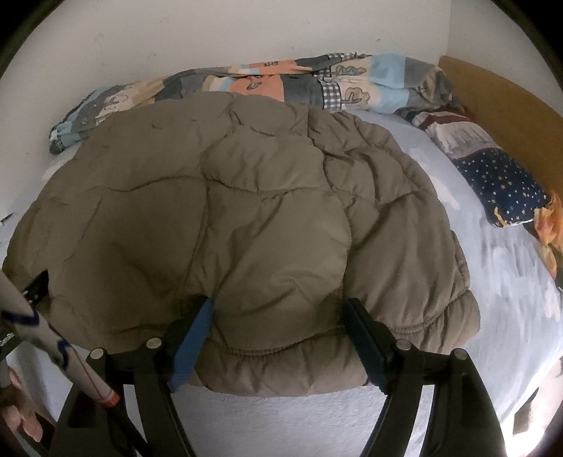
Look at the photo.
Between point x=446, y=276 and point x=209, y=122, the one closer to the camera is point x=446, y=276.
Measured from the camera, the farther of point x=365, y=330 and point x=164, y=393 is point x=365, y=330.
Point x=240, y=258 appears at a camera distance of 11.0 centimetres.
